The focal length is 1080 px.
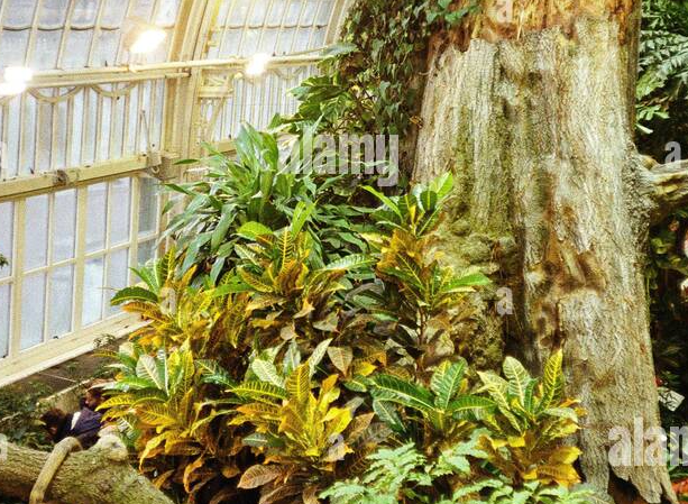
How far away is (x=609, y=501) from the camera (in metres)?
5.30

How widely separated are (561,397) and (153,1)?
9.50 metres

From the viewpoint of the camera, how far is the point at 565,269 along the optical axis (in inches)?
227

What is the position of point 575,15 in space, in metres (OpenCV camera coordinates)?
(1.28, -1.31, 5.97)

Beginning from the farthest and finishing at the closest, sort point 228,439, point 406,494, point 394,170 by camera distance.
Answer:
point 394,170 > point 228,439 > point 406,494

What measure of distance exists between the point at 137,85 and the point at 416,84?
739 cm

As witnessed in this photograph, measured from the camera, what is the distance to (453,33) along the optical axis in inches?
254

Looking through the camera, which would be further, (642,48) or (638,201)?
(642,48)

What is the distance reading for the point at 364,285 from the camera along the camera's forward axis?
6.18 meters

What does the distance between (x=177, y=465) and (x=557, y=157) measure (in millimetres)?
2640

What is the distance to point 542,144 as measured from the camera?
596 centimetres

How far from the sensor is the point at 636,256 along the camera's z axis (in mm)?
5866

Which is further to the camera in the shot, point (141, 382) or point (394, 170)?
point (394, 170)

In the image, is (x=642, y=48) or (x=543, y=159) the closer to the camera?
(x=543, y=159)

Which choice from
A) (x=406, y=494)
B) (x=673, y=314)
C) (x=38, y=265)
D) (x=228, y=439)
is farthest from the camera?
(x=38, y=265)

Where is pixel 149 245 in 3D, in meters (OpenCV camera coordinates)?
(-2.53, -0.09, 14.10)

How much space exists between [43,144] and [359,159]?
6.07m

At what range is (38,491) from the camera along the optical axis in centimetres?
490

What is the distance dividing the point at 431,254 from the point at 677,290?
10.3ft

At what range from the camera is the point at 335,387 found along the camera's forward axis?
17.4ft

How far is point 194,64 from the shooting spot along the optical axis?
1386 centimetres

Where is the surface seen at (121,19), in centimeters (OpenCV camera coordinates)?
(-269, -281, 1299)

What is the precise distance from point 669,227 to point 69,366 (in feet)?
23.1
